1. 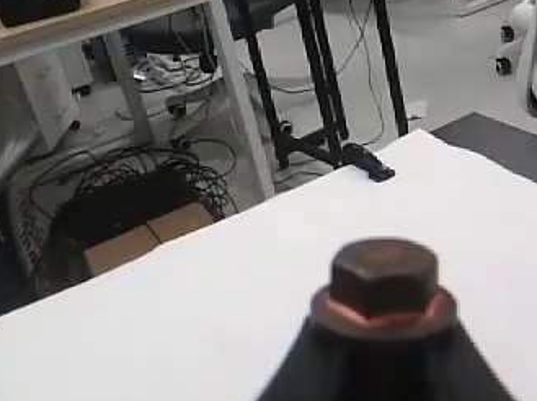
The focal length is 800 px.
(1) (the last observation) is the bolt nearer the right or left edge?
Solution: right
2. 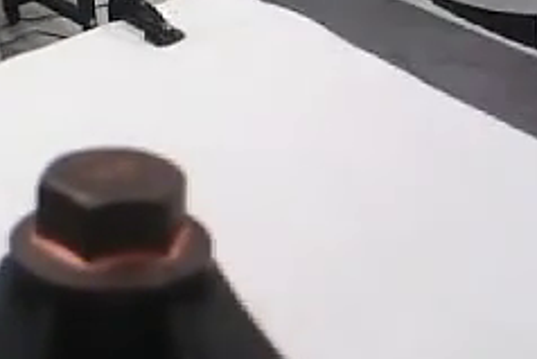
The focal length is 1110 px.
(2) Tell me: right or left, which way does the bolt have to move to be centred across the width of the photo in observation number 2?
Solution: right
